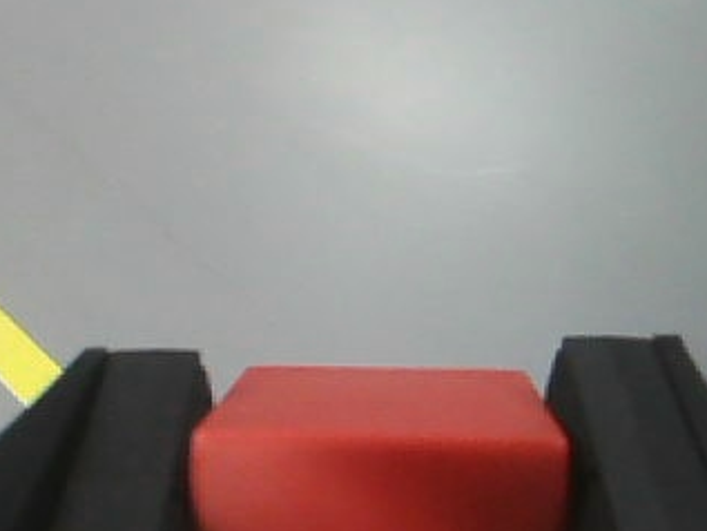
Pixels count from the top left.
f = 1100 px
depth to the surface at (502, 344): 4.1 feet.
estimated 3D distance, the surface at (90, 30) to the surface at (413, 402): 4.8 feet.
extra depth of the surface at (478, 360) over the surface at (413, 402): 3.7 feet.
